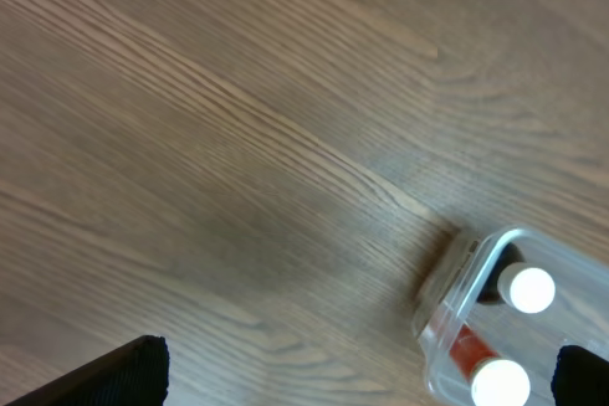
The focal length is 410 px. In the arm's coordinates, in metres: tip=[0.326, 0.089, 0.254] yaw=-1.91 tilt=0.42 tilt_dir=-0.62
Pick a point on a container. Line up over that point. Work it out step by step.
Container: at (602, 314)
Spot straight below the gripper: (321, 239)
Offset right in the picture ≈ 0.271 m
Offset up in the picture ≈ -0.074 m
Picture right, in the arm's axes = (cos(yaw), sin(yaw)) = (cos(-1.91), sin(-1.91)) = (-0.333, -0.943)
Picture up, in the arm's axes = (-sin(yaw), cos(yaw)) = (0.943, -0.333)
Move = offset right × picture right + offset up × picture up = 0.271 × (-0.333, -0.943) + (-0.074) × (0.943, -0.333) = (-0.160, -0.231) m
Target = tip + move = (0.326, 0.089) + (-0.160, -0.231) = (0.166, -0.142) m
Distance to move = √((-0.160)² + (-0.231)²) = 0.281 m
Lined up to begin with (within 0.02 m)? 0.281 ≥ 0.02, so no
